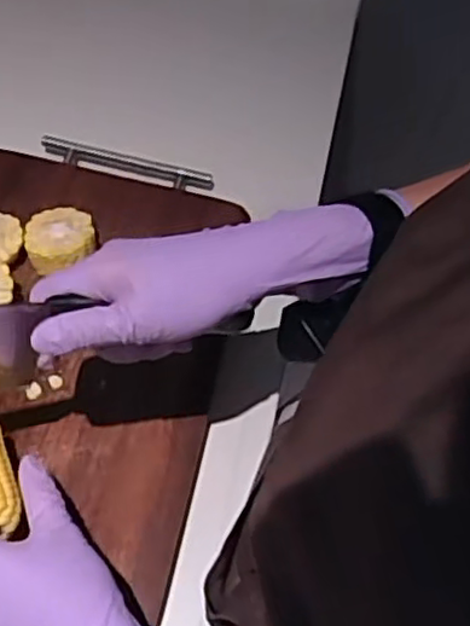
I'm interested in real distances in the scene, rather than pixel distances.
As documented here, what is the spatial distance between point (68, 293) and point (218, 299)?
7.9 cm

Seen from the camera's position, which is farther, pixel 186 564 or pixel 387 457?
pixel 186 564

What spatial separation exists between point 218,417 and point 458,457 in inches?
12.95

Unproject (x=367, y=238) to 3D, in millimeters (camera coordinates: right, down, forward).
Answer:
(71, -40, 417)

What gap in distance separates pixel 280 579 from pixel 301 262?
0.161 meters

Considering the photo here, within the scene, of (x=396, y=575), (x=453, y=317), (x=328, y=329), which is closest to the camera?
(x=396, y=575)

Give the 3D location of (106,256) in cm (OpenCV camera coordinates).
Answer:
(-6.8, -3.0, 40.1)

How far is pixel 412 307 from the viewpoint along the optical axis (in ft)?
0.961

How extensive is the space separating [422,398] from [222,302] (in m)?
0.154

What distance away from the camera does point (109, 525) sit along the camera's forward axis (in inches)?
19.26

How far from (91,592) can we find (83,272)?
16.2cm

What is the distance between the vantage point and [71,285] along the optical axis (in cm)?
40.1

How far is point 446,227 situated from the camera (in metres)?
0.296

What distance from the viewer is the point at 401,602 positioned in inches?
9.50

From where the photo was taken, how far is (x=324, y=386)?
0.325 metres

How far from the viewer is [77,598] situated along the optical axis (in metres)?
0.381

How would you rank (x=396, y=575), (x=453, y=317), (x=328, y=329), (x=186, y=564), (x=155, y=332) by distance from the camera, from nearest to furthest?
(x=396, y=575) < (x=453, y=317) < (x=155, y=332) < (x=328, y=329) < (x=186, y=564)

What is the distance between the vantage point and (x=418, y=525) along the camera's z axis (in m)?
0.244

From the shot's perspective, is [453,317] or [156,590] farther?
[156,590]

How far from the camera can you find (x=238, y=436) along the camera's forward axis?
0.556 metres

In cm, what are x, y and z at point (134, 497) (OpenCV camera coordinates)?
(-6.6, 12.1, 50.2)

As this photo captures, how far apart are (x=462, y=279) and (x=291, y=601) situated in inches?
5.59

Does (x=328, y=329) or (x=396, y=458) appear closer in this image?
(x=396, y=458)
